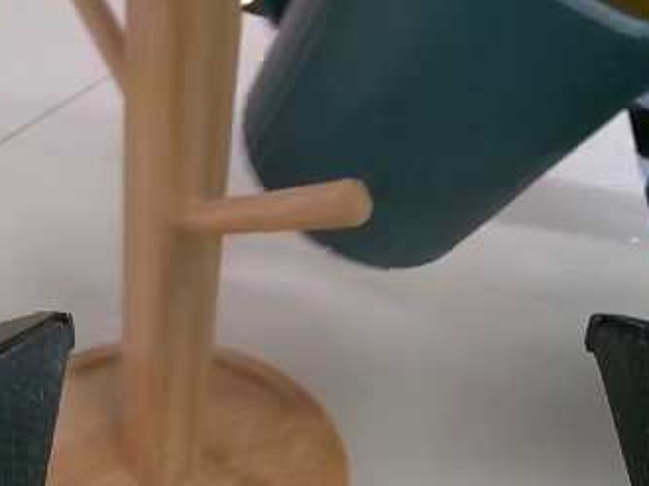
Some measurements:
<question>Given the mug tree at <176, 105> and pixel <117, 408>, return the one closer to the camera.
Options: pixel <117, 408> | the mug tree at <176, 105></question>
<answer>the mug tree at <176, 105></answer>
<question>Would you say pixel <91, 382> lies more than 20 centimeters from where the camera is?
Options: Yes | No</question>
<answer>Yes</answer>
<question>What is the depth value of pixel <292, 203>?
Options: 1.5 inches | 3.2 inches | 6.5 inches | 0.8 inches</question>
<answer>6.5 inches</answer>
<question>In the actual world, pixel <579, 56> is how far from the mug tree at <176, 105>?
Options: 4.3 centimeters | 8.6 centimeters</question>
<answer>8.6 centimeters</answer>
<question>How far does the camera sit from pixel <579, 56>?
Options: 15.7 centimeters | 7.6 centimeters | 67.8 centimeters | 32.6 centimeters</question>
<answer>15.7 centimeters</answer>
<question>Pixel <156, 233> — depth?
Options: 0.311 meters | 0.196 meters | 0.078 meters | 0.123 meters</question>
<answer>0.196 meters</answer>
